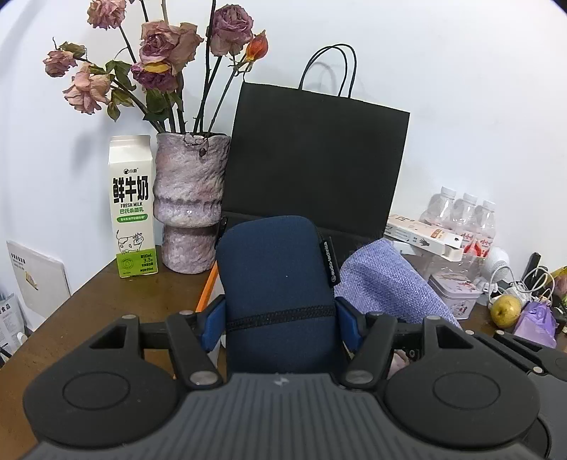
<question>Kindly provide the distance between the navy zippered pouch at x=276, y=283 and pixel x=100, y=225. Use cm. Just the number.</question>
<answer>63</answer>
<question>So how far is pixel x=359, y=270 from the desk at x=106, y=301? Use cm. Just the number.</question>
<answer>37</answer>
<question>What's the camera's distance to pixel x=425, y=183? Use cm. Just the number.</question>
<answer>47</answer>
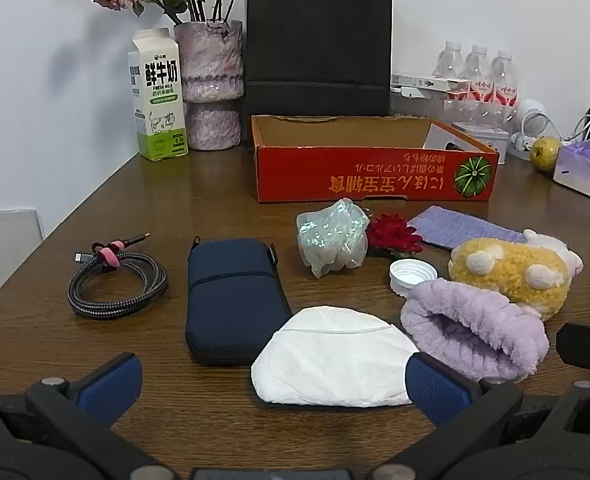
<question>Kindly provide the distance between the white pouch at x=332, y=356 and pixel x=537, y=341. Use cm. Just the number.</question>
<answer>13</answer>
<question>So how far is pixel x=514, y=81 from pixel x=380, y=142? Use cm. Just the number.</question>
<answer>36</answer>
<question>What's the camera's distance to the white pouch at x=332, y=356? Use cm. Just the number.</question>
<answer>24</answer>
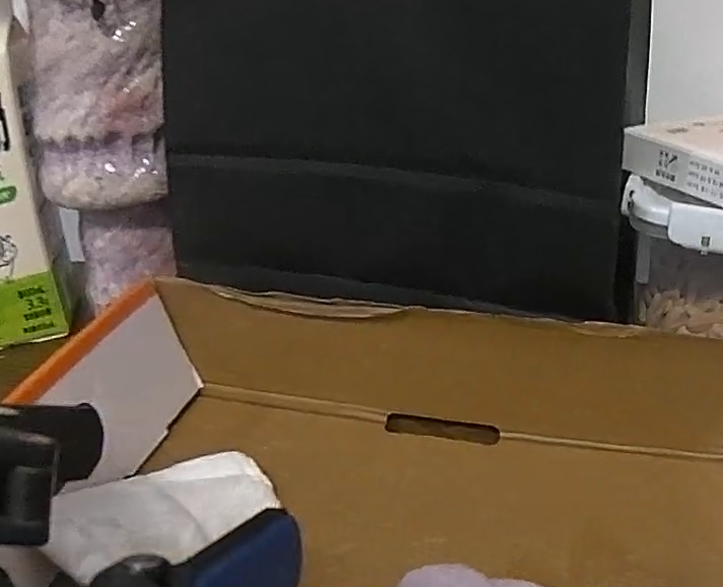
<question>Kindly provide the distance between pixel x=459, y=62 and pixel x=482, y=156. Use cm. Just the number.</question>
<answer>5</answer>
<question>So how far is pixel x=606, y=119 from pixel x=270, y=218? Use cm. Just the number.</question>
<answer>19</answer>
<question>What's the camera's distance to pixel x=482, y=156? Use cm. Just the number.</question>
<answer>34</answer>
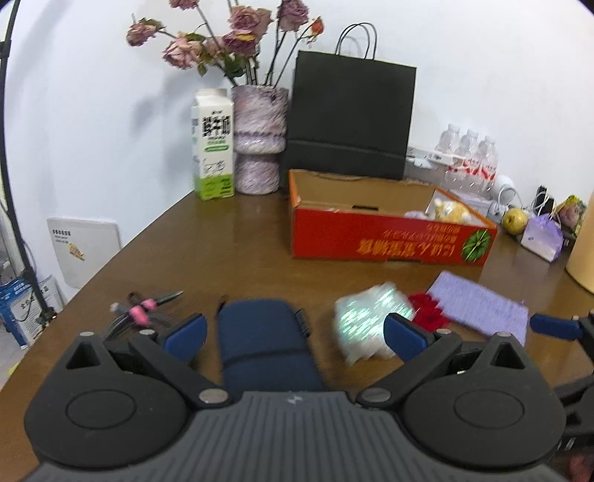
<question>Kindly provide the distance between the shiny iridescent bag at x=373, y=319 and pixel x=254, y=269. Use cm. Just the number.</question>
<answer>18</answer>
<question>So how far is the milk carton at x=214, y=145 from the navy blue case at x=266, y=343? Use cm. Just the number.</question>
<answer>45</answer>
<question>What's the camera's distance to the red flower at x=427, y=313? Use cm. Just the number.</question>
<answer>23</answer>
